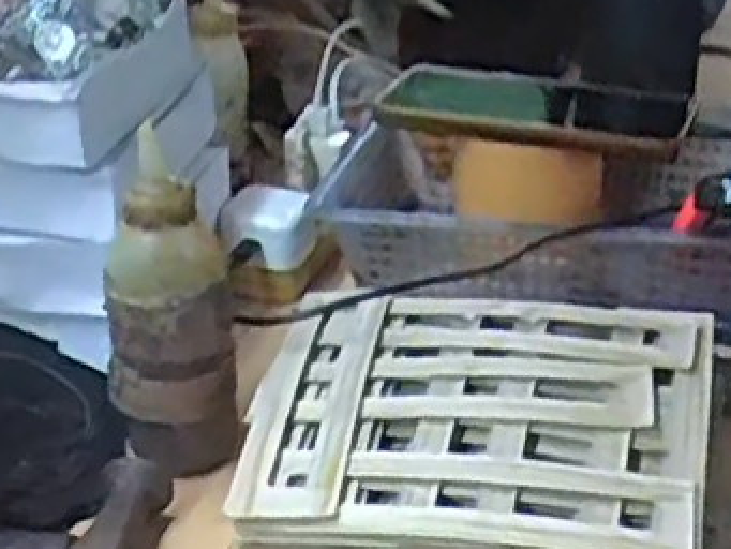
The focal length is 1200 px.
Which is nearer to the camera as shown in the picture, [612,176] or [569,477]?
[569,477]

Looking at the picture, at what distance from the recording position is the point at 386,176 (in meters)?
0.758

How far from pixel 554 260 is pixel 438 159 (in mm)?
163

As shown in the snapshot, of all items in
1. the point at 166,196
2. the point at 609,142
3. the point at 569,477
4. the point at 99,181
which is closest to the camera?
the point at 569,477

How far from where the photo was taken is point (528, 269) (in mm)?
591

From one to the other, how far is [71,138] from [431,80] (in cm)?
24.9

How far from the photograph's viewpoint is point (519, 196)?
0.648 metres

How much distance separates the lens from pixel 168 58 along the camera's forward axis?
584 millimetres

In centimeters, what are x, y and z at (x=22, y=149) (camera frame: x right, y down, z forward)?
(-14.5, -5.3, 51.4)

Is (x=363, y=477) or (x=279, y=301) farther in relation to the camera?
(x=279, y=301)

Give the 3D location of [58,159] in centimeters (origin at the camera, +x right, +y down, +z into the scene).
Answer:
(-13.0, -4.8, 51.5)

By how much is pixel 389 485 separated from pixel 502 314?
0.115 meters

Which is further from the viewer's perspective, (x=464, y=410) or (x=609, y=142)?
(x=609, y=142)

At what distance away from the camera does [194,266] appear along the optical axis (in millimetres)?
471

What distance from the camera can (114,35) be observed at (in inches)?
21.91

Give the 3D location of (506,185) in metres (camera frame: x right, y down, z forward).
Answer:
(0.076, -0.048, 0.645)

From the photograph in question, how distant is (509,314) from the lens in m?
0.512

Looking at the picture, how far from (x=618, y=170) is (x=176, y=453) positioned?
28.6 cm

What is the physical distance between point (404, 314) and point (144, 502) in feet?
0.456

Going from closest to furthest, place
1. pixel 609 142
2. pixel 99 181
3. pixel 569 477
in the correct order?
pixel 569 477, pixel 99 181, pixel 609 142

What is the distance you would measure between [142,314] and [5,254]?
11.4 cm

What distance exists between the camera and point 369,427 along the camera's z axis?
17.82 inches

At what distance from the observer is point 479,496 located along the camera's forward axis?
0.416m
